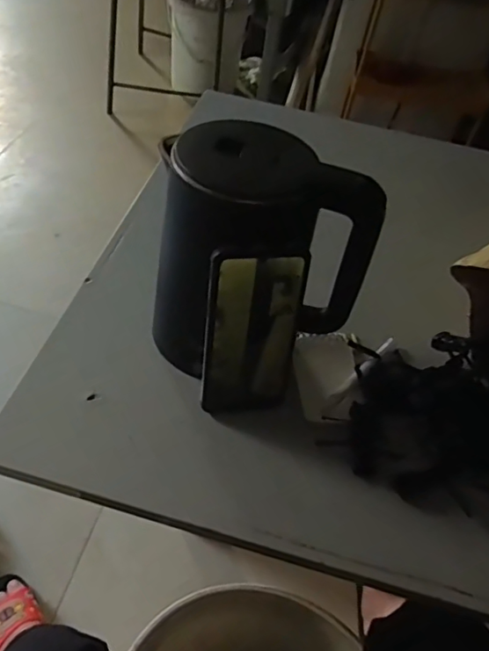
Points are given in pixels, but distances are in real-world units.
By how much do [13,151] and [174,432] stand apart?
1.696 m

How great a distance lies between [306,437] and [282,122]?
28.98 inches

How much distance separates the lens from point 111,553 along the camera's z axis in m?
0.982

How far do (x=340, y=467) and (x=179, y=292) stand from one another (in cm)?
21.8

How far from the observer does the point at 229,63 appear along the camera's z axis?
8.150 feet

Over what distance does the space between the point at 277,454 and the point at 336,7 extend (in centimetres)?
214.9

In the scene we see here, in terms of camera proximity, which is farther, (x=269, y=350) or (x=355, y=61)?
(x=355, y=61)

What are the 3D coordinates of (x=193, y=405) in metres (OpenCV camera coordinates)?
(-0.049, 0.078, 0.525)

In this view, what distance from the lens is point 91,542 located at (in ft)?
3.207

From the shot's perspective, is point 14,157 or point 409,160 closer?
point 409,160

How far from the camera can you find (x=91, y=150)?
76.97 inches

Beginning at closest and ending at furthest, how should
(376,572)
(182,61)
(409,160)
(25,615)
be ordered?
(376,572) < (25,615) < (409,160) < (182,61)

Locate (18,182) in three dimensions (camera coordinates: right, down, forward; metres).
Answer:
(-0.721, -0.455, 1.728)

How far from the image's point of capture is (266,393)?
1.716 feet

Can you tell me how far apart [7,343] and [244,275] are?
3.097 feet

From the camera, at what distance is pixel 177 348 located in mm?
545

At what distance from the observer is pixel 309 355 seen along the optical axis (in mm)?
584

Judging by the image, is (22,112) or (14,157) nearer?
(14,157)

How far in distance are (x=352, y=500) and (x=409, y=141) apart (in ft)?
2.389

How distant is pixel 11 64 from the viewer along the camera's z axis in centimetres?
233.6

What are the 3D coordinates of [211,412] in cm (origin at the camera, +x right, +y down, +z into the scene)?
(-3.2, 8.3, 51.9)

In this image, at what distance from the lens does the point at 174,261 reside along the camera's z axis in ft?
1.644

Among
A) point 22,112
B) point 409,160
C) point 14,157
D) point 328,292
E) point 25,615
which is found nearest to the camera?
point 328,292
